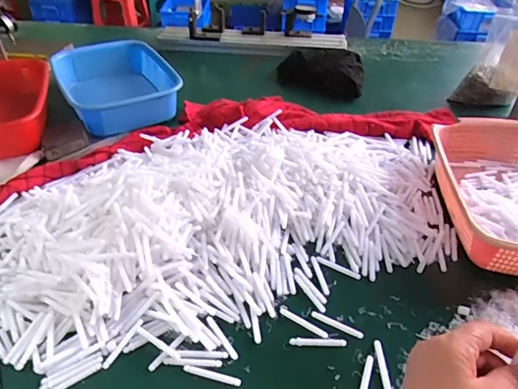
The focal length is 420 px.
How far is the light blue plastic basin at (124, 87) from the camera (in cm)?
85.0
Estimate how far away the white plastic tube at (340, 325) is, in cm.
47.1
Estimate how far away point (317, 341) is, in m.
0.45
